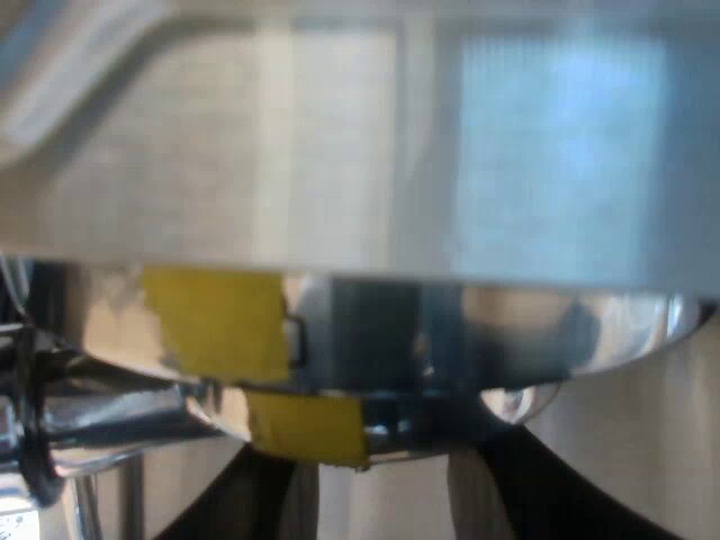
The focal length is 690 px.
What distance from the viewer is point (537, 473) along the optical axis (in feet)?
0.261

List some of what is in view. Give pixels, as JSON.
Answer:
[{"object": "holder", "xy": [506, 338]}]
